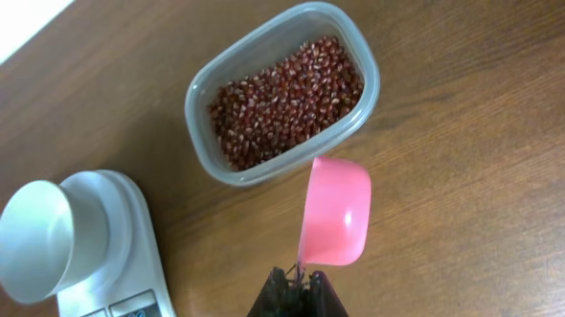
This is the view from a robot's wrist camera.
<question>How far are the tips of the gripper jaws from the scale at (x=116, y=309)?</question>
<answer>Looks like 34.3cm.</answer>
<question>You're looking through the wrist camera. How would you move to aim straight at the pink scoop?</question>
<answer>1.1cm to the right and 1.8cm up to line up with the pink scoop.</answer>
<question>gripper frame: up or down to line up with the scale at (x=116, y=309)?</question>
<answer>To aim directly at the scale at (x=116, y=309), the end effector must shift, in its own frame, down.</answer>
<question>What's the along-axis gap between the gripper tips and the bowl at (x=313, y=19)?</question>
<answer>Close to 20.9cm.</answer>
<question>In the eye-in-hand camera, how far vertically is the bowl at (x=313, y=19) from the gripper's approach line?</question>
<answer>Should be 7.9cm up.</answer>
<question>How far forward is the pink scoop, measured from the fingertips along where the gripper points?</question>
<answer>1.7cm more.</answer>
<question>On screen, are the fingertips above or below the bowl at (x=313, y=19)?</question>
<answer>The fingertips appear below the bowl at (x=313, y=19) in the photo.</answer>
